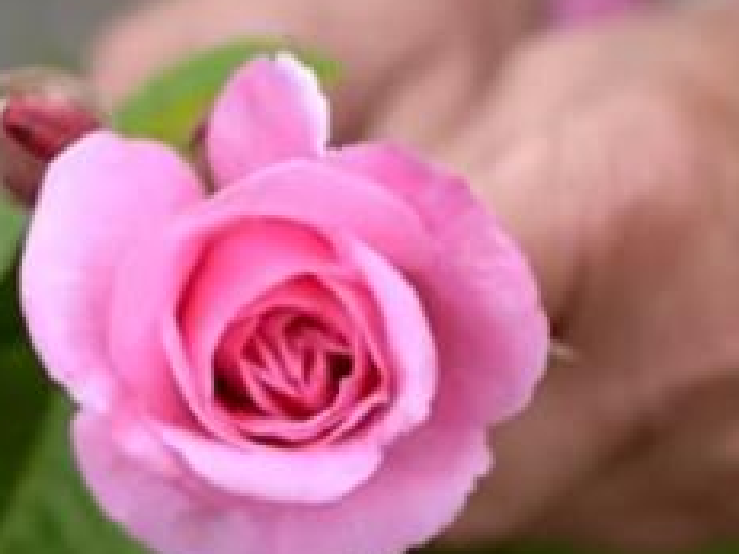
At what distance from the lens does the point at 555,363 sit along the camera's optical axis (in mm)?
606

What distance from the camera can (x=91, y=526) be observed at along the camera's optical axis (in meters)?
0.48

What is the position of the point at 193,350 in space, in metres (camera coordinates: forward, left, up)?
(0.41, 0.03, -0.01)

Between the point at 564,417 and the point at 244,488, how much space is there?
232 millimetres

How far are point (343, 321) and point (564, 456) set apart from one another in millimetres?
217

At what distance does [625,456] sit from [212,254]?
0.26 meters

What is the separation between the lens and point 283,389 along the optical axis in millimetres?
411

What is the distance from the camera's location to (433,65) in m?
0.74

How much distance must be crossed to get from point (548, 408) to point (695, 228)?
0.06 meters

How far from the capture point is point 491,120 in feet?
2.15

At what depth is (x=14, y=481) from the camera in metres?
0.49

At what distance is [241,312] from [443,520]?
1.8 inches

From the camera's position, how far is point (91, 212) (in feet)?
1.32

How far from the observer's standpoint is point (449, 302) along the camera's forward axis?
1.33 feet

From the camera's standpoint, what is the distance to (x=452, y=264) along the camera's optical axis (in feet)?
1.32

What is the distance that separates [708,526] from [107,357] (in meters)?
0.33

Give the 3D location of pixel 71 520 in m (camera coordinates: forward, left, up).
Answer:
(0.49, 0.06, -0.05)

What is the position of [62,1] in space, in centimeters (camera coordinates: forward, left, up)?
(219, 26, 23)
